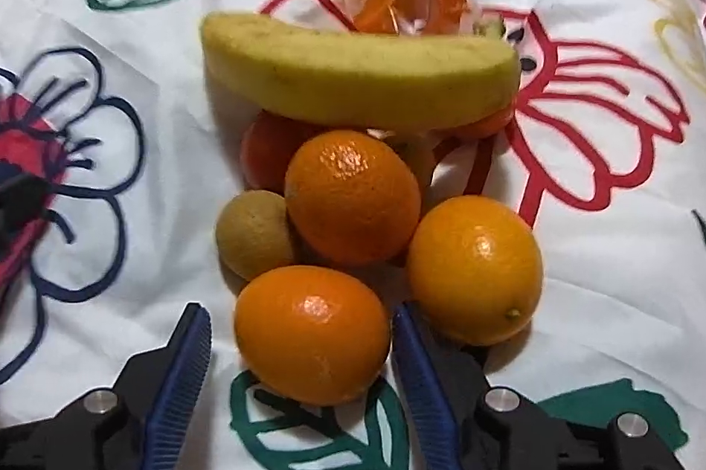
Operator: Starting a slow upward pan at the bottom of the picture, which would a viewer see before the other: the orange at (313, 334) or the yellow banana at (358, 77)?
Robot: The orange.
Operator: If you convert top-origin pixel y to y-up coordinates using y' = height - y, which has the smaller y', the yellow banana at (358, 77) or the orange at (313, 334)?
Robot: The orange.
